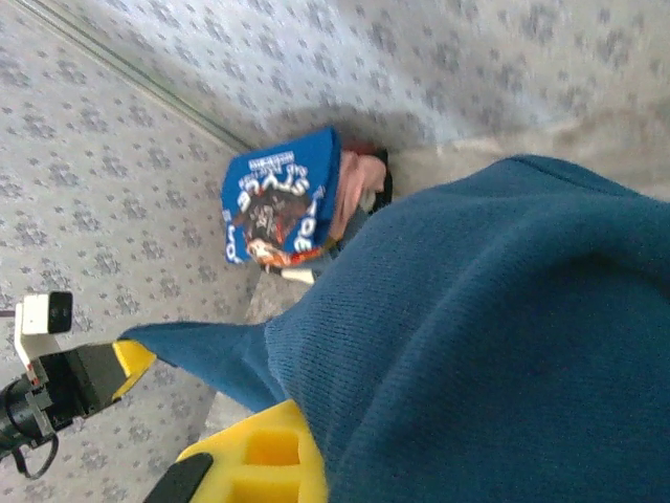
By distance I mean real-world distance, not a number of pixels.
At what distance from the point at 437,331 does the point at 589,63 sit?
53.7 cm

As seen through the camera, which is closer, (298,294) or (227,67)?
(227,67)

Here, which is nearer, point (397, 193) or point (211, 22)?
point (211, 22)

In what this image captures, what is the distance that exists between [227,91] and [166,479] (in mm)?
811

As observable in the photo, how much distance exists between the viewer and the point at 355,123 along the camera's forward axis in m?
0.73

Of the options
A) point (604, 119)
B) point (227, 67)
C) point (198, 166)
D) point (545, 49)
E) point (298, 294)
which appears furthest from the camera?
point (198, 166)

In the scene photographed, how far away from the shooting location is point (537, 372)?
6.3 centimetres

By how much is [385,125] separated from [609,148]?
0.34m

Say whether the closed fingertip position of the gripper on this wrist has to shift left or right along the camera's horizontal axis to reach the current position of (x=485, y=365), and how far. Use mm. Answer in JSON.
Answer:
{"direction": "right", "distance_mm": 22}

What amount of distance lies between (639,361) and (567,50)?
1.692ft

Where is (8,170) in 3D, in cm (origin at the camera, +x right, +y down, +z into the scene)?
(-54.2, -13.5, 66.9)

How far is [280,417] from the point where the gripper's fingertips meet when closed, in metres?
0.02

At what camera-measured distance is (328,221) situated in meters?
0.63

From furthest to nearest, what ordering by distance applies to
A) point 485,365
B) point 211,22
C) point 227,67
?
point 227,67 > point 211,22 > point 485,365

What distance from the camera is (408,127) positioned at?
69.4 centimetres

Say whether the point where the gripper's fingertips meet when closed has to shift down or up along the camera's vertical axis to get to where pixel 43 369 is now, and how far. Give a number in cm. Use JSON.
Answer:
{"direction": "down", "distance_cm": 6.8}

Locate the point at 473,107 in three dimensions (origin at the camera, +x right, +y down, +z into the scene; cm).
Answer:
(20.1, -21.2, 59.6)

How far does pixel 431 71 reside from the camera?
1.825 feet

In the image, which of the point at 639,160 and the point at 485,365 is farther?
the point at 639,160

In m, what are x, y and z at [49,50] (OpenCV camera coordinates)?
(-0.497, -0.349, 0.702)

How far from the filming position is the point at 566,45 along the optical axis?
45.4 cm

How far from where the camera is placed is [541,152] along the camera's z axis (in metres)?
0.56

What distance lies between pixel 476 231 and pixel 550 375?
0.03m

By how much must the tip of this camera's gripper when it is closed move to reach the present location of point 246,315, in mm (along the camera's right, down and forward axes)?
(-199, 106, 809)

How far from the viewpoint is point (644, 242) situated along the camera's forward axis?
0.07 metres

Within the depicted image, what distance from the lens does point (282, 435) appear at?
0.234ft

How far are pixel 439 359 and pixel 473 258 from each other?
2.0cm
